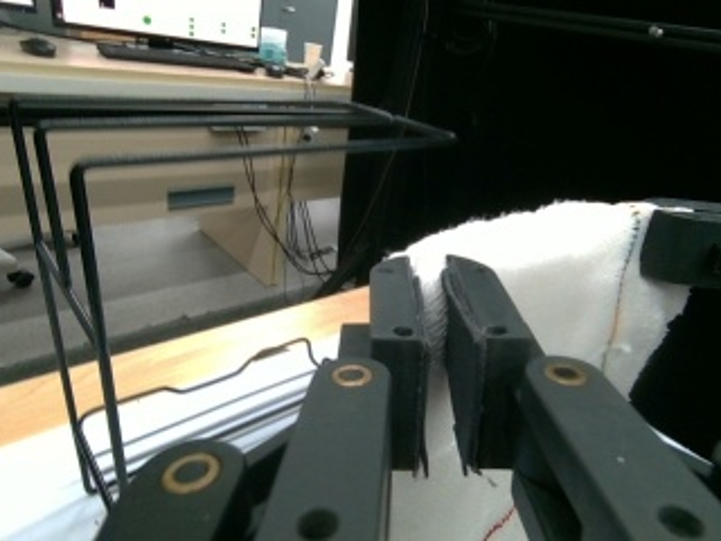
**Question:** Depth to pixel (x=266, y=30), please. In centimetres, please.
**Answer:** Close to 184.1cm.

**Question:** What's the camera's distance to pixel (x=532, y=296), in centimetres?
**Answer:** 13.4cm or so.

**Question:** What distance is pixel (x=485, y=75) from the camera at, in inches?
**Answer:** It's 54.8in away.

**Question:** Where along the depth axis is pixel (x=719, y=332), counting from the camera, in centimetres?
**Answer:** 99.4cm or so.

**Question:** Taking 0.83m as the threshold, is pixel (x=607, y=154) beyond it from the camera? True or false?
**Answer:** True.

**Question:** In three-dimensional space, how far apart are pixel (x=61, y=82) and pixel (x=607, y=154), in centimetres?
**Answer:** About 128.8cm apart.

